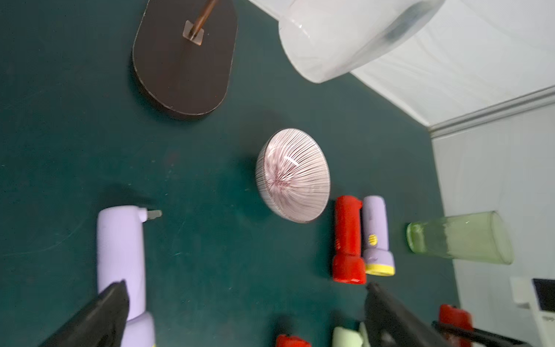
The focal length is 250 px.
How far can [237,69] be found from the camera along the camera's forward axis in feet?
1.188

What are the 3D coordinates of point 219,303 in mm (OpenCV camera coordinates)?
(-66, 135, 277)

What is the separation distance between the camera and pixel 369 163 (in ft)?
1.759

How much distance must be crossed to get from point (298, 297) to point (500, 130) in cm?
69.1

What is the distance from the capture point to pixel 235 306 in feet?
0.947

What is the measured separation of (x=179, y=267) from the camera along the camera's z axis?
0.256 m

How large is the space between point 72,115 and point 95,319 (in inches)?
8.83

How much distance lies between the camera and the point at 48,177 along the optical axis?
0.646ft

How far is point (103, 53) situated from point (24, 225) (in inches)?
6.88

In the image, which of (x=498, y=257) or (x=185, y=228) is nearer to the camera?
(x=185, y=228)

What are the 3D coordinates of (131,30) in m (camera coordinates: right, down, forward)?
(-0.174, -0.160, 0.268)

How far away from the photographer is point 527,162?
654mm

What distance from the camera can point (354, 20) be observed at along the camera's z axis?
0.484 ft

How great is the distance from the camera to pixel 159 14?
0.275 meters

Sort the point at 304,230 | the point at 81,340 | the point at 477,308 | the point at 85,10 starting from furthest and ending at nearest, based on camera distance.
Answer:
1. the point at 477,308
2. the point at 304,230
3. the point at 85,10
4. the point at 81,340

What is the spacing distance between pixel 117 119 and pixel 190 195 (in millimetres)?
109

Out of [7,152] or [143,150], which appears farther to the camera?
[143,150]

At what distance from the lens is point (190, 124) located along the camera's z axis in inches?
11.59

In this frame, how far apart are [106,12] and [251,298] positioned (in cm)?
35.7

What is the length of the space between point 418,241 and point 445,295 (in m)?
0.156

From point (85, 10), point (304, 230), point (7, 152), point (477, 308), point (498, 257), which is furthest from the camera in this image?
point (477, 308)

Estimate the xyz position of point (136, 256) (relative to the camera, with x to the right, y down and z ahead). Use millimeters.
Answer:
(-123, 68, 206)
